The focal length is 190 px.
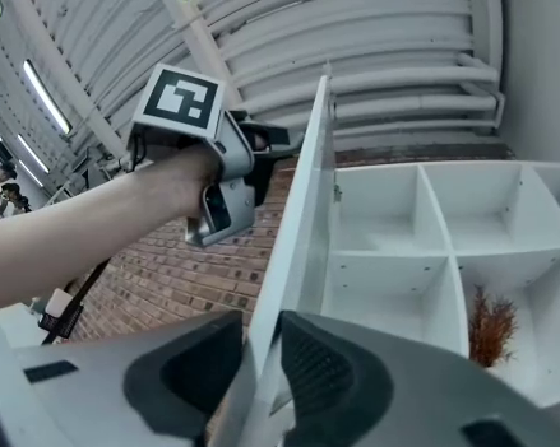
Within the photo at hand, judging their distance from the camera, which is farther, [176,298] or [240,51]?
[240,51]

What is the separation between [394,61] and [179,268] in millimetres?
1888

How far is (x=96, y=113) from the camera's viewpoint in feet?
5.423

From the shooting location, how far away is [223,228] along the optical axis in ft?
0.549

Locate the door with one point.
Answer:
[304,203]

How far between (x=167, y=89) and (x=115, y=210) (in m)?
0.107

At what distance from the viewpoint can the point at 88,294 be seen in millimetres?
1092

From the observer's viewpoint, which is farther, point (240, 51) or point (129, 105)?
point (129, 105)

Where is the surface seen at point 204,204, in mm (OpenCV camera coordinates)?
(-67, -17, 162)

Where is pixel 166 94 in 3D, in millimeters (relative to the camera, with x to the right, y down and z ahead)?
(-85, -99, 115)

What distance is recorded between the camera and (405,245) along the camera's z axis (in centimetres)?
63.2

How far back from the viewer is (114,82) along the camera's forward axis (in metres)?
1.339

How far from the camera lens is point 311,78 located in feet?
3.869

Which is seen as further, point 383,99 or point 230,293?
point 383,99

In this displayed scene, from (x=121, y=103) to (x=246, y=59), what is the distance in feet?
5.477

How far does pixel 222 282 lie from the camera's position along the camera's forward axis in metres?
0.847

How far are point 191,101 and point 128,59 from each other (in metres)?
2.244

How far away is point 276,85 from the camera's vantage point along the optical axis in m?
1.275
